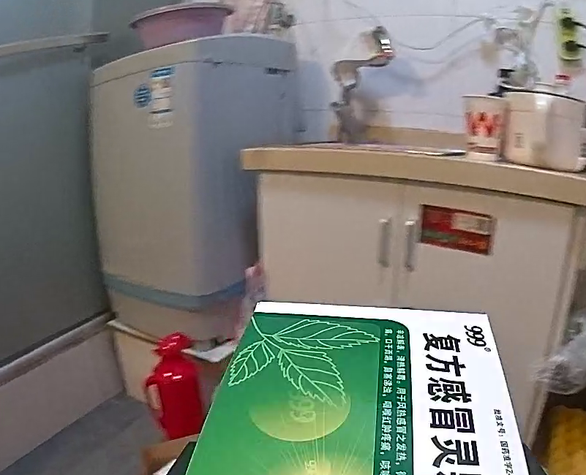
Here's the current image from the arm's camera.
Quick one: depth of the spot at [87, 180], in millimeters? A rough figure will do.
~1283 mm

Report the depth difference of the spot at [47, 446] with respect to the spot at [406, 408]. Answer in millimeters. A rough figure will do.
~1062 mm

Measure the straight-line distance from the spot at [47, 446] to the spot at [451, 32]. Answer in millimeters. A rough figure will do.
~1695 mm

